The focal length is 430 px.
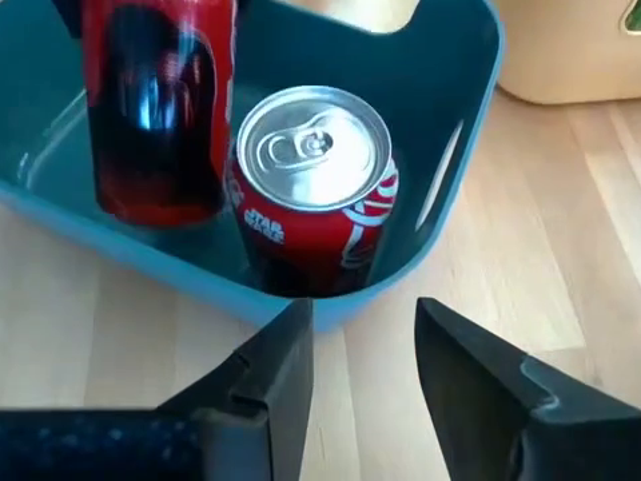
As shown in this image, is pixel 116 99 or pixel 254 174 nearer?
pixel 254 174

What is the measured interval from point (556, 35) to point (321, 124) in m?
0.205

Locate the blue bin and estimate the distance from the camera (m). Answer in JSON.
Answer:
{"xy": [462, 80], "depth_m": 0.222}

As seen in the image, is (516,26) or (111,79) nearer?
(111,79)

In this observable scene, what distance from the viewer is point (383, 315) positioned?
0.252 meters

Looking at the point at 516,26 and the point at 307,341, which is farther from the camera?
the point at 516,26

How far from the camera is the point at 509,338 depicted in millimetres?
247

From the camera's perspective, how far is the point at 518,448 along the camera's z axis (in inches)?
2.40

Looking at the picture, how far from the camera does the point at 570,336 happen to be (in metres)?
0.249

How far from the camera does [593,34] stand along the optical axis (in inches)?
10.16

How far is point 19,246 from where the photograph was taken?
10.49 inches

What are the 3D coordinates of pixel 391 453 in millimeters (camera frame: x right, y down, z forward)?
(37, 109, 219)

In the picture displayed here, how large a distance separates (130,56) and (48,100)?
16.6cm

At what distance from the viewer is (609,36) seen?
0.259m

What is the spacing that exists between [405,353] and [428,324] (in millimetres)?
155

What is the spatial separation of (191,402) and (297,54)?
261mm

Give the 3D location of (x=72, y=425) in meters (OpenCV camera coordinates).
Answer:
(-0.020, 0.015, 0.034)

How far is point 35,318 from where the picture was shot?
0.247 metres
